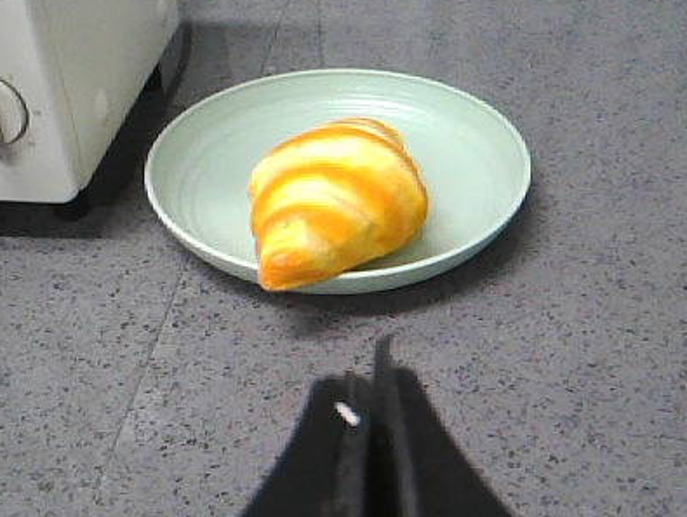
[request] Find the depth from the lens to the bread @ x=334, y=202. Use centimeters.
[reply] 35.7 centimeters.
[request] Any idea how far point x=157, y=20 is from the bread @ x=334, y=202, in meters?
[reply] 0.224 meters.
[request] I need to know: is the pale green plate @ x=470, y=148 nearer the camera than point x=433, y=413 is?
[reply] Nope.
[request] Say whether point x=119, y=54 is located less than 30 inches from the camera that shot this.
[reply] Yep.
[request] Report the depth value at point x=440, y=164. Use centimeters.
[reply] 46.6 centimeters.
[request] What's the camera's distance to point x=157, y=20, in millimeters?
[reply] 511 millimeters.
